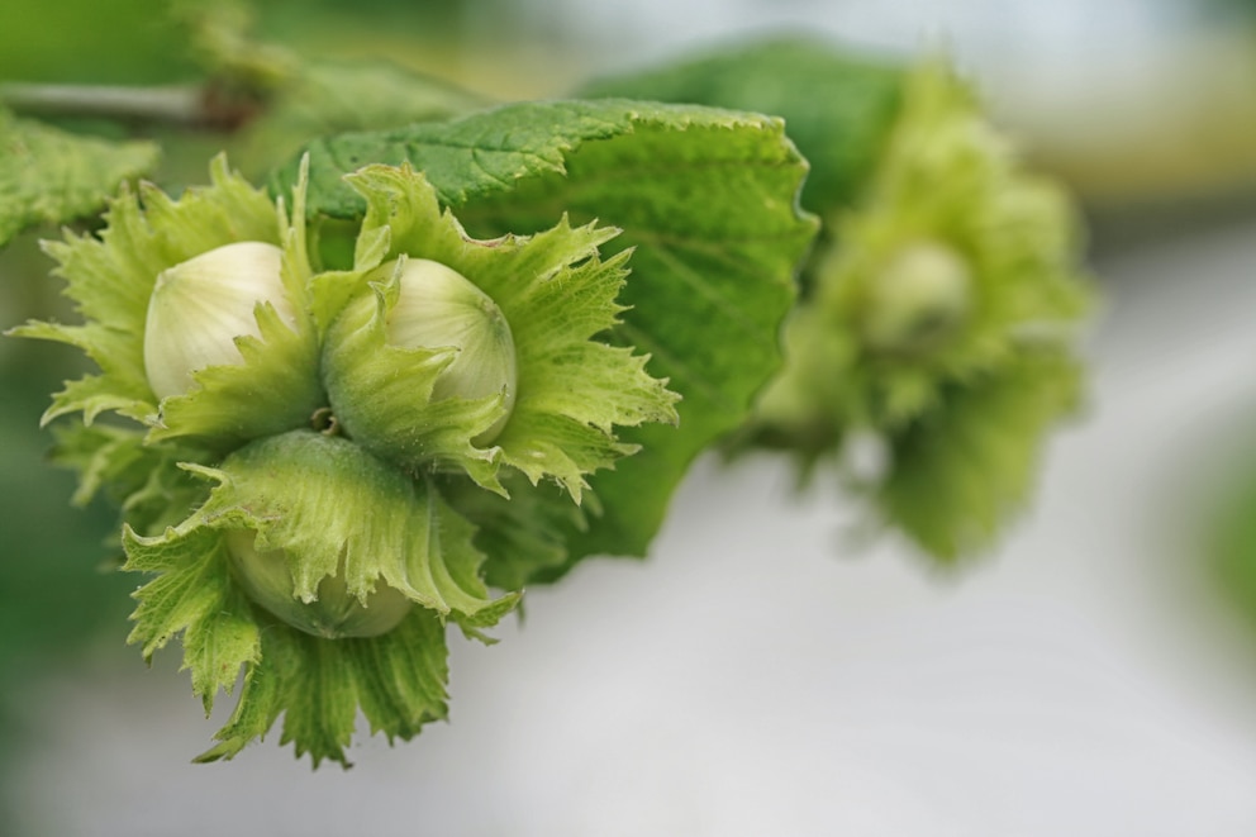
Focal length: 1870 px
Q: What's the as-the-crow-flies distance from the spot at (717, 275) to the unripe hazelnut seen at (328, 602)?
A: 0.058 meters
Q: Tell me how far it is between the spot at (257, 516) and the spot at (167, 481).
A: 0.016 meters
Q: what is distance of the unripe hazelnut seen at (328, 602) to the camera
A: 0.160 meters
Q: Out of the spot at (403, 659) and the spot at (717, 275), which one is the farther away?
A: the spot at (717, 275)
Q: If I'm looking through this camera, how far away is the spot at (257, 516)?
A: 0.158 meters
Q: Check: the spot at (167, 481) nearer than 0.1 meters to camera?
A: no
